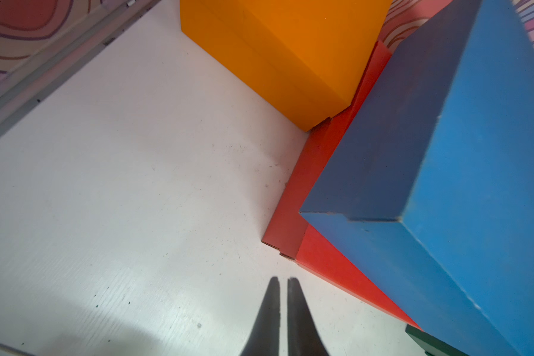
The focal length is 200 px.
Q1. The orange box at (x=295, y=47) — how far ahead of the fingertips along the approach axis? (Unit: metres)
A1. 0.217 m

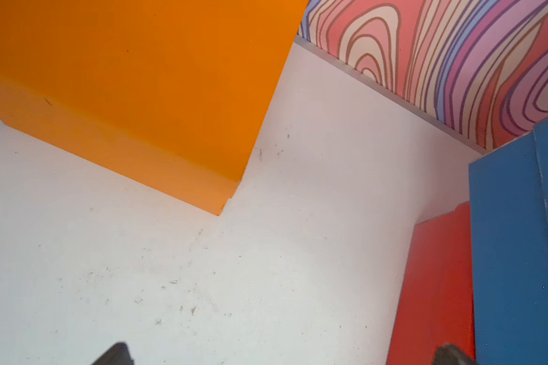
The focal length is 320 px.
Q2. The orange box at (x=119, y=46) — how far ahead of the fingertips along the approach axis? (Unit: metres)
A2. 0.238 m

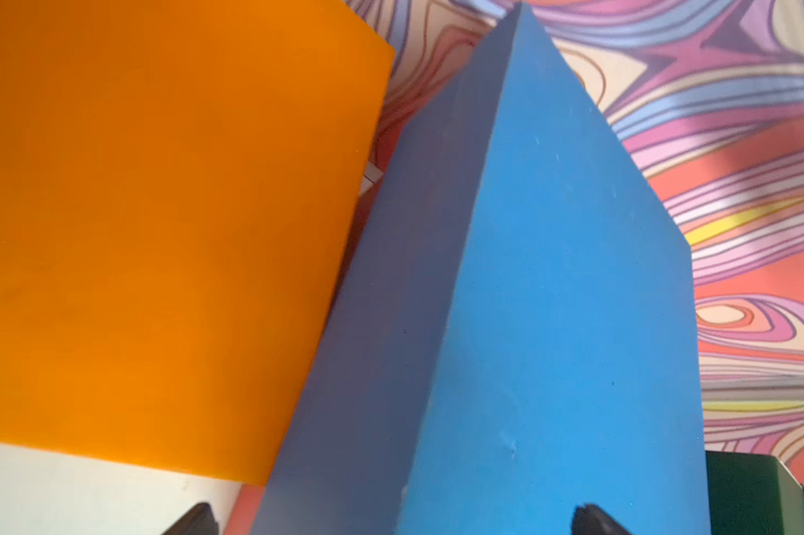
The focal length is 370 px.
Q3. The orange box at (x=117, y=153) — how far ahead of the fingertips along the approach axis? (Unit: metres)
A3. 0.137 m

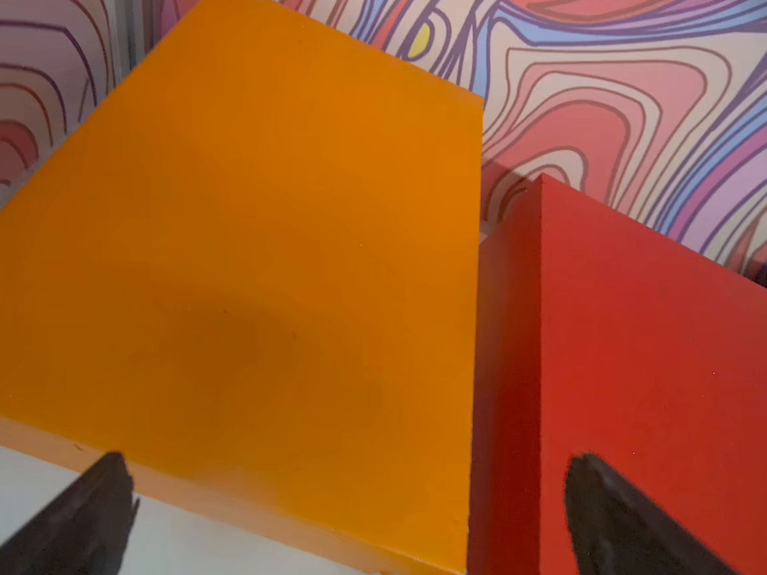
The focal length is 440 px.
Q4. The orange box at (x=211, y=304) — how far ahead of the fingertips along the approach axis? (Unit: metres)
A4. 0.114 m

